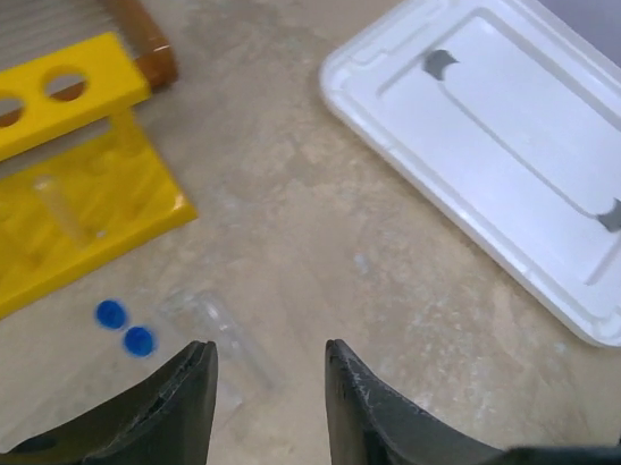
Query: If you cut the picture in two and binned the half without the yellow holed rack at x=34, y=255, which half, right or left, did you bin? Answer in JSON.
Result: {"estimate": "right"}
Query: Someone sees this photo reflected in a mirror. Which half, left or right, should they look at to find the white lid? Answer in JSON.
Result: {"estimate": "left"}
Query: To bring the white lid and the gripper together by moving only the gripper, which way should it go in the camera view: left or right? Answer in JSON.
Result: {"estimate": "right"}
